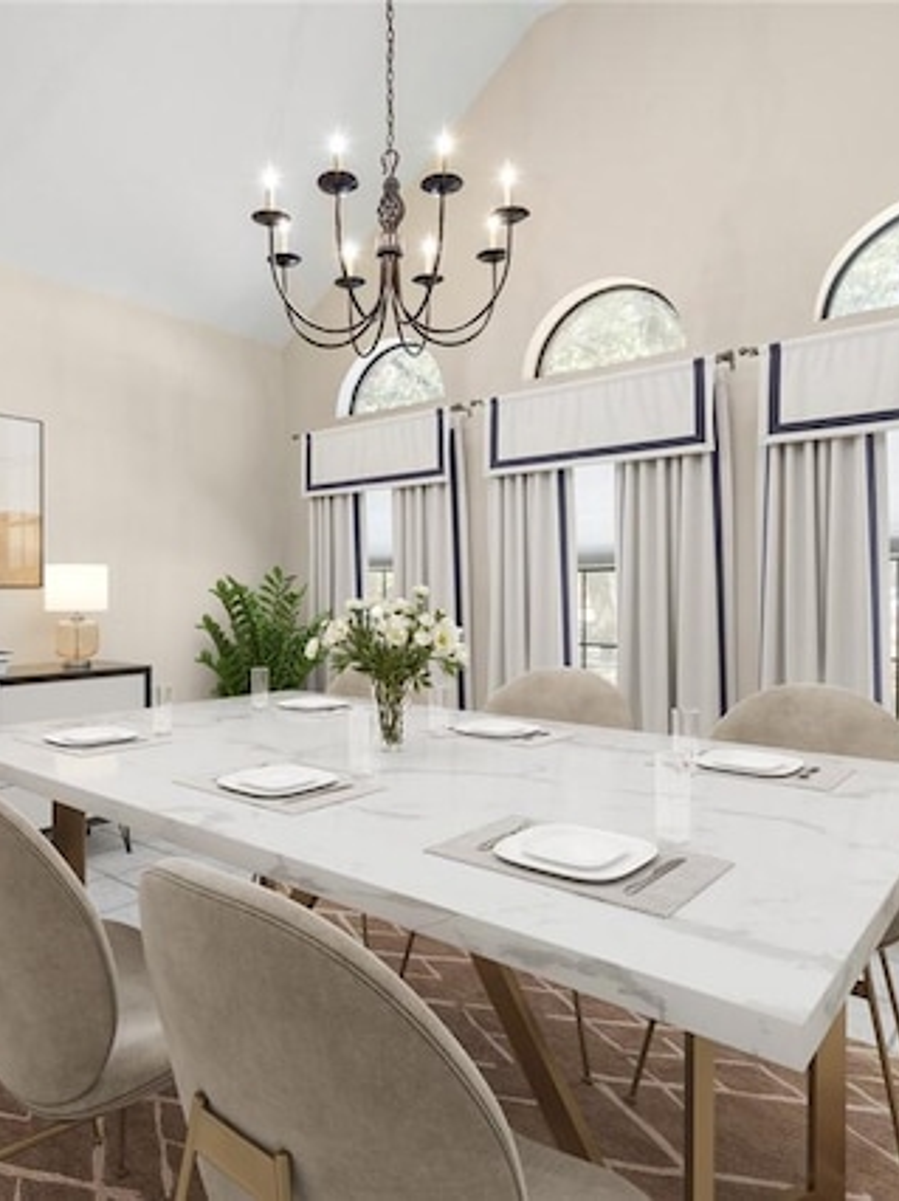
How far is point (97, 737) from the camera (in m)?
2.131
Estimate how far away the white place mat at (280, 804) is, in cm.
158.8
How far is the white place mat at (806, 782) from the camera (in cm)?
171.9
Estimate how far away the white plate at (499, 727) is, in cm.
223.3
